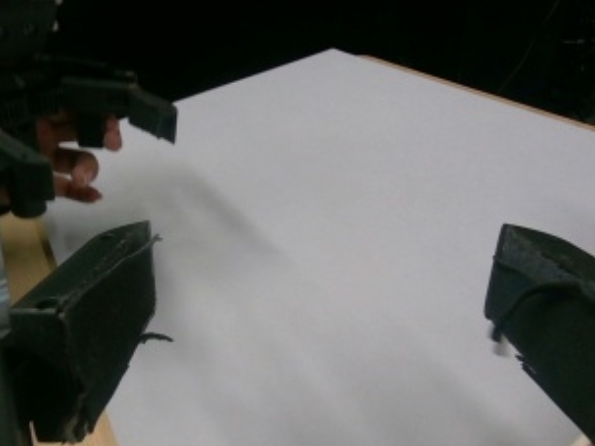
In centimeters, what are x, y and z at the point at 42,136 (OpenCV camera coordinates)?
(-17.3, -5.8, 28.0)

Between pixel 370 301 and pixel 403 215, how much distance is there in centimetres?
10.0

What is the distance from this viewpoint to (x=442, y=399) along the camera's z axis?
0.774ft

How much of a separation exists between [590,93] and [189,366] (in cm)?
177.7

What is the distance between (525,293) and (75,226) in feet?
1.298

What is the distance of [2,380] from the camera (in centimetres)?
5.3

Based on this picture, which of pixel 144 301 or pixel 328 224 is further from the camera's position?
pixel 328 224

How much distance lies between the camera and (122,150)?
1.634 ft

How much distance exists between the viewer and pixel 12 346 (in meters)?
0.060

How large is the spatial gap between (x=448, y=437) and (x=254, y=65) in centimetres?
126.9

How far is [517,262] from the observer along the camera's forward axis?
0.086 m

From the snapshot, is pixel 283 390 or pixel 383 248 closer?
pixel 283 390

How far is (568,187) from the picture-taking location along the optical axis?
1.222ft

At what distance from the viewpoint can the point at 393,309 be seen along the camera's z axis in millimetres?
288

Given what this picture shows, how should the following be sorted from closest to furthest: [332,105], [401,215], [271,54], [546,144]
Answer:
[401,215] < [546,144] < [332,105] < [271,54]

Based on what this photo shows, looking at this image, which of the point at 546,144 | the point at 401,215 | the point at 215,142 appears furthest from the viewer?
the point at 215,142

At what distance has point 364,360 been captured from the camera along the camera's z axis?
0.259m

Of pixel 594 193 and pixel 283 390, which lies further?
pixel 594 193

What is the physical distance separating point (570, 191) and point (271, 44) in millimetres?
1149

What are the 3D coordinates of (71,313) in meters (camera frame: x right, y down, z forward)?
(-0.033, 0.013, 0.061)

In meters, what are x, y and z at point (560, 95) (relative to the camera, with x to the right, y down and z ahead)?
(0.963, -0.468, 1.607)

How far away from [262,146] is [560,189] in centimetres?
29.0

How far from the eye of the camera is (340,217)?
36.8cm
